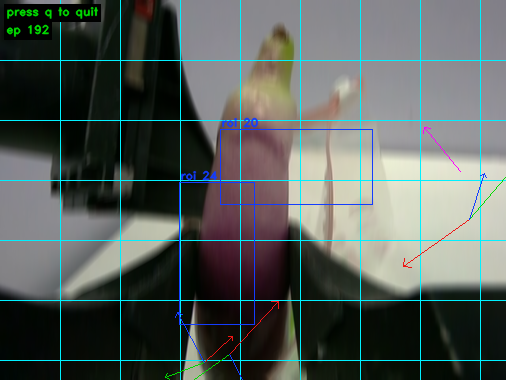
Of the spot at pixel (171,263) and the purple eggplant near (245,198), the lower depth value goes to the spot at pixel (171,263).
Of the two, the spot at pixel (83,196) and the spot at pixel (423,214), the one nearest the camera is the spot at pixel (83,196).
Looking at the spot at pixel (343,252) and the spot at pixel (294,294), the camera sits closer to the spot at pixel (294,294).
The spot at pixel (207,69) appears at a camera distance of 61.8 centimeters.
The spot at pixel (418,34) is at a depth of 38.5 centimeters.
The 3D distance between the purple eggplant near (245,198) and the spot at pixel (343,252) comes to 31.1 centimeters.
